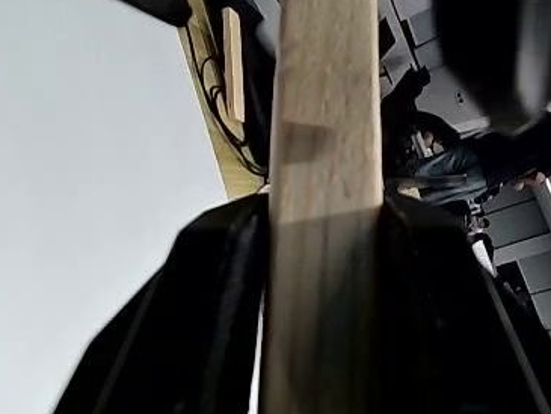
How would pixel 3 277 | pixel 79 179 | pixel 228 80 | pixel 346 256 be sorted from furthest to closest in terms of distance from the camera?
pixel 228 80 > pixel 79 179 > pixel 3 277 > pixel 346 256

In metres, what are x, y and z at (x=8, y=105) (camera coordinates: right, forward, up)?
(-0.146, 0.266, 0.057)

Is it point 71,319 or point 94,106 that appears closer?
point 71,319

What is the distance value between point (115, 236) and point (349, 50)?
241 millimetres

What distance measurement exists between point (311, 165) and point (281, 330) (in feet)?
0.106

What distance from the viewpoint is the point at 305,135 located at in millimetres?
95

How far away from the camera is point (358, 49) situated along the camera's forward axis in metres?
0.099

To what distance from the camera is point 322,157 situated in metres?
0.093

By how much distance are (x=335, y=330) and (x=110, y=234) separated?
244 mm

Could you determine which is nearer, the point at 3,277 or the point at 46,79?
the point at 3,277

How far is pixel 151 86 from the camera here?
1.293 ft

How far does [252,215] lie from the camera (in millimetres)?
88

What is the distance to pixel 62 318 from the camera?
253 mm

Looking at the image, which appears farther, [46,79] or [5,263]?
[46,79]

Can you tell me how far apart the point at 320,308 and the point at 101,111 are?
29.0 cm

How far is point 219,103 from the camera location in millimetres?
523

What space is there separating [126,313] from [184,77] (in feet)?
1.349

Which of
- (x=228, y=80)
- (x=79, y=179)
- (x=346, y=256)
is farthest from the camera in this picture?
(x=228, y=80)

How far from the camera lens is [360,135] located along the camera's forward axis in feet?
0.306

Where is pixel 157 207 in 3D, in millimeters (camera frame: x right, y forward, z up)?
(-86, 350, 0)

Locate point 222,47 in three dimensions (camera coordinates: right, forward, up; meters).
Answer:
(-0.066, 0.569, 0.200)

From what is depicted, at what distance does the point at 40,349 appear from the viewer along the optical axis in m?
0.237

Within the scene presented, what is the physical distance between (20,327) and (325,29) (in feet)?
0.681
